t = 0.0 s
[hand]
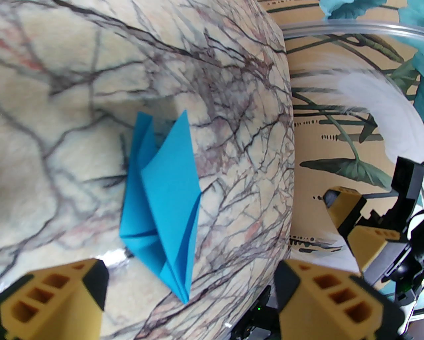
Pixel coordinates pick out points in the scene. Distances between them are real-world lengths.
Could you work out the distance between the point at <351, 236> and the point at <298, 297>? 5.1 in.
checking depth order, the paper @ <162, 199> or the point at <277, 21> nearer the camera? The paper @ <162, 199>.
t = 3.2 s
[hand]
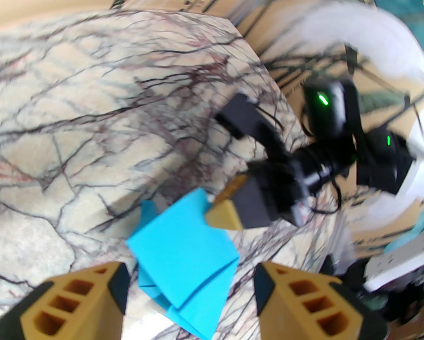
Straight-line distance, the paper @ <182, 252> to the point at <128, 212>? 3.1 in.
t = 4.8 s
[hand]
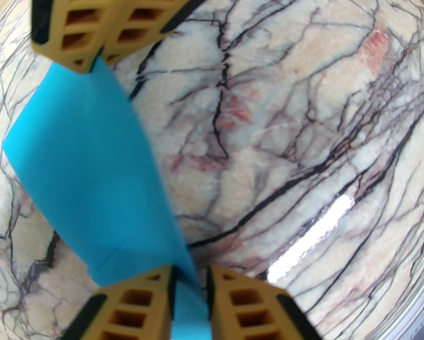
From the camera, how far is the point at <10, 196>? 5.6 in.
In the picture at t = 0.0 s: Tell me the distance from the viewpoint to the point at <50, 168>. 4.7 in.
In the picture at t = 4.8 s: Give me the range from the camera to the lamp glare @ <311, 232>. 4.2 in.
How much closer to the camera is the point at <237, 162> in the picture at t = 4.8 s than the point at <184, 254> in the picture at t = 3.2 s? 3.6 in.
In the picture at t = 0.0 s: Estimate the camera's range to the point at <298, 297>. 2.6 in.
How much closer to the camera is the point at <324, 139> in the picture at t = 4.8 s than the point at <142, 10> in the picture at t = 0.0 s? 2.3 in.
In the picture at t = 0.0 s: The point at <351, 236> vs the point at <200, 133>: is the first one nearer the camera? Yes.
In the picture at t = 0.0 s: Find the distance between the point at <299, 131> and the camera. 24.4 in.
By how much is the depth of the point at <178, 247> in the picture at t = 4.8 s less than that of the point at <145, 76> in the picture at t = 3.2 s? 8.1 in.
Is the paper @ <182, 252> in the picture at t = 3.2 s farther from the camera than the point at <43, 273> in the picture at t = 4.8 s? Yes.
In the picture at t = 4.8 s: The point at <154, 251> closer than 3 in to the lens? No.
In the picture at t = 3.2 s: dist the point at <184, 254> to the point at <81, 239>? 4.3 in.
